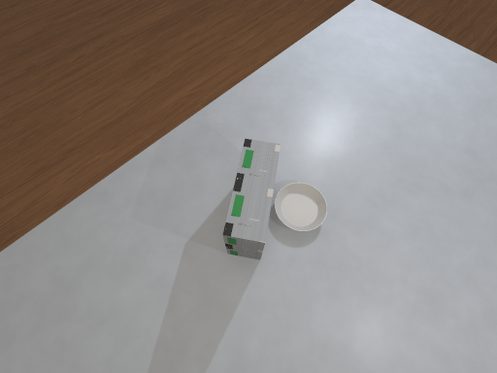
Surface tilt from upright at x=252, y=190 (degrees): 90°
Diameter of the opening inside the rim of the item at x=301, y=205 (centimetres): 11 cm
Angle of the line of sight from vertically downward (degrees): 26°
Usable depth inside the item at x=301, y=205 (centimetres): 2 cm
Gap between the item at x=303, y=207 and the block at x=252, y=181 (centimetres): 1 cm
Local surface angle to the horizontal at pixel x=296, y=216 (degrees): 0°
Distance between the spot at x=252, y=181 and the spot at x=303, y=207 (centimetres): 18 cm
